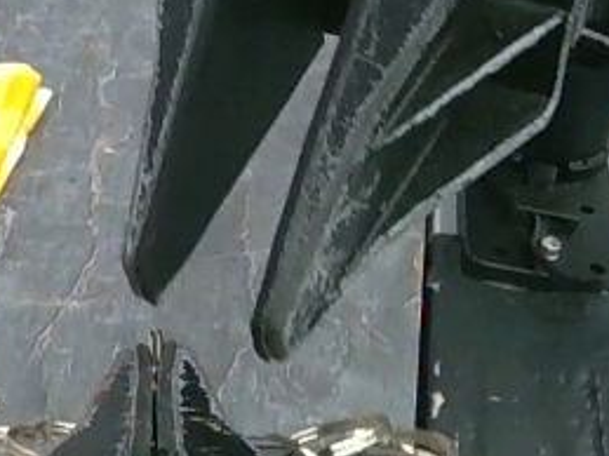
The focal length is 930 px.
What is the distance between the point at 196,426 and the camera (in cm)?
10.9

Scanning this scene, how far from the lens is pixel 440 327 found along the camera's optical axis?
37.7 cm

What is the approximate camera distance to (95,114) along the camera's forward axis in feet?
1.494

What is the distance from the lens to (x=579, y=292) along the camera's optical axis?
40.0 cm

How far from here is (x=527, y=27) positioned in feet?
0.572

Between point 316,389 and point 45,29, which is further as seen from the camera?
point 45,29

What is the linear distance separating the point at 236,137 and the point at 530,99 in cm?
5.9

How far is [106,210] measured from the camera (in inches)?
15.79

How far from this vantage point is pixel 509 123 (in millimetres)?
188

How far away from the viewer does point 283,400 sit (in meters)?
0.338

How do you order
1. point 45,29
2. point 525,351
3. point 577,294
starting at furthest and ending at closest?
1. point 45,29
2. point 577,294
3. point 525,351

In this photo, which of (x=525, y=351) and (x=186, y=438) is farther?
(x=525, y=351)

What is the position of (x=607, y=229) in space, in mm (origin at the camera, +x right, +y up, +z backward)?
(131, -1, -426)

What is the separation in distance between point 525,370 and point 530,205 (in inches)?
3.40

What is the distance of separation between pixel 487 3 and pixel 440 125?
2.4 cm

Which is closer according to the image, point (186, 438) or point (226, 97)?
point (186, 438)

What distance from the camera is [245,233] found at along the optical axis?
15.92 inches

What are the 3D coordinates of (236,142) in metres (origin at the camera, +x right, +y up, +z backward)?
(-0.014, 0.017, -0.181)

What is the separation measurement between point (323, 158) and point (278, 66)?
0.046 metres

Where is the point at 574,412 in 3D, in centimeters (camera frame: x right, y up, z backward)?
(9.8, -6.8, -35.2)

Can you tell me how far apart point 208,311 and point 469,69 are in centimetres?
21.8

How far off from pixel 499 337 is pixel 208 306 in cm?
11.6

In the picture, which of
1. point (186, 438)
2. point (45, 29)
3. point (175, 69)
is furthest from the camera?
point (45, 29)
